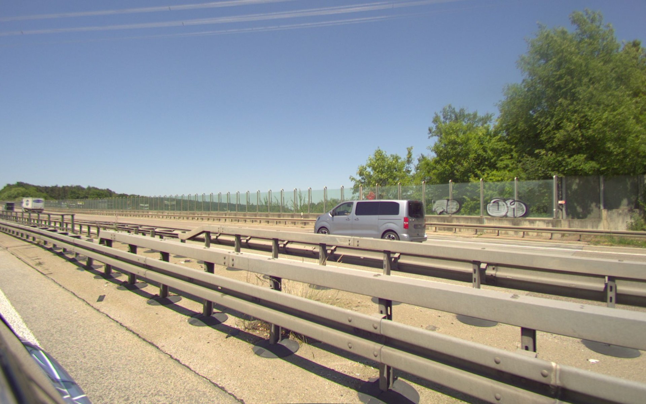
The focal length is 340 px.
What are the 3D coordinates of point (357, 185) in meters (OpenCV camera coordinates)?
(4.04, -1.52, 34.26)

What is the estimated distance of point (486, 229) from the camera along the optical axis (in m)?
10.3

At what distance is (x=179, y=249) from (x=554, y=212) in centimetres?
2029

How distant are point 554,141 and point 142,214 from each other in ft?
196

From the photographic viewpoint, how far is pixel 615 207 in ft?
66.0

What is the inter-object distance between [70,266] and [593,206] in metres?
25.8

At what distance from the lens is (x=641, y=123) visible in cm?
1889

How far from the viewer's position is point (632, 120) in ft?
59.8

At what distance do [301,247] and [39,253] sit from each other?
8.59 metres

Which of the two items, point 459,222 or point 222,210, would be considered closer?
point 459,222

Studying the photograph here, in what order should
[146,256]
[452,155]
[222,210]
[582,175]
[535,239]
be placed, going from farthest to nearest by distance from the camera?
[222,210] → [452,155] → [582,175] → [535,239] → [146,256]

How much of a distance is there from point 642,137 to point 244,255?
22.9 m

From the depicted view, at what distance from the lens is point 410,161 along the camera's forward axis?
110ft

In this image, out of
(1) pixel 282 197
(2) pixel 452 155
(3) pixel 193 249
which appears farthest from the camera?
(1) pixel 282 197

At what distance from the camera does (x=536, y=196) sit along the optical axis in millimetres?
20416

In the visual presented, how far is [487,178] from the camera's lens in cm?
2459

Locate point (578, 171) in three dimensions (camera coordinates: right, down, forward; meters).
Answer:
(15.94, -1.76, 20.53)

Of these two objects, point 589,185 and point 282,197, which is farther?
point 282,197

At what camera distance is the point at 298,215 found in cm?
3348

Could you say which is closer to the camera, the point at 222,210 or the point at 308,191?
the point at 308,191

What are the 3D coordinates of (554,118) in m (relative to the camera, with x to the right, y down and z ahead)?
(14.34, -4.87, 20.33)

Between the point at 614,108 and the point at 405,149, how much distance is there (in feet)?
52.4

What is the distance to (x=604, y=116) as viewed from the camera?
18563 millimetres
